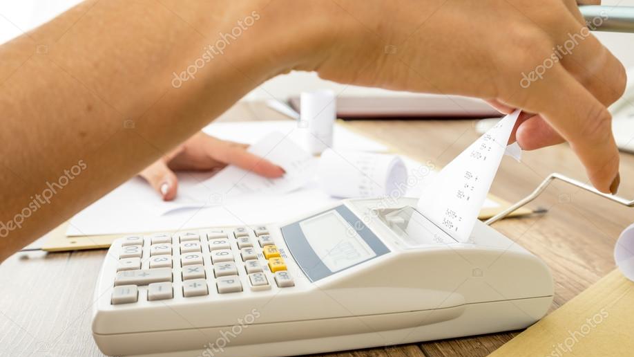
What length does the white calculator have? [centimetres]
approx. 20.8 cm
Longest visible extent of the calculator key seen at (x=143, y=277)? [centimetres]
approx. 2.5 cm
How long does the curled paper roll seen at (x=360, y=174) measure from end to end? [centimetres]
approx. 6.2 cm
Need the white paper sheet seen at (x=218, y=206)'s length. [centimetres]
approx. 28.1 cm
